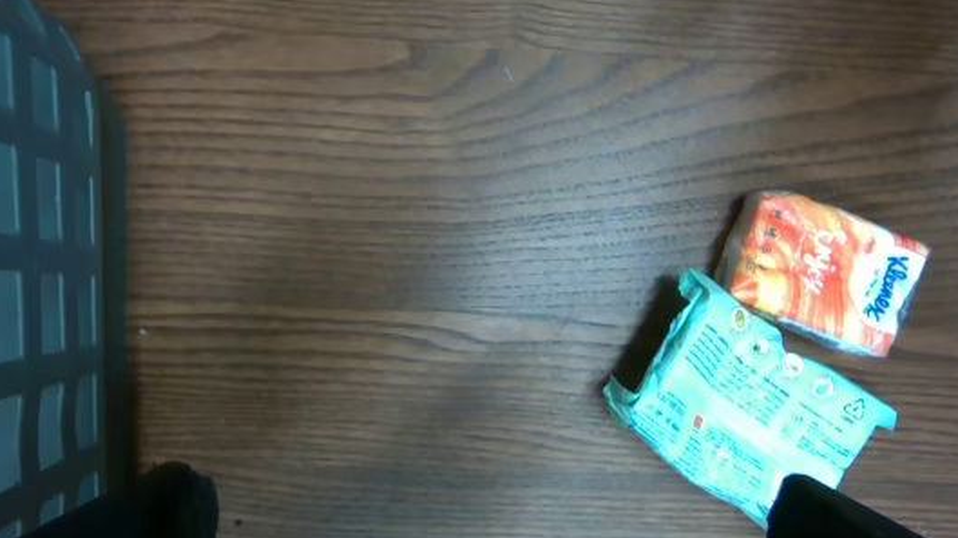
Which way should I jog the tool to line it up with the orange packet, left or right?
Answer: right
Forward gap along the gripper's axis between gripper tips and the orange packet? In millimeters, please. Leave out the unit.
Answer: 159
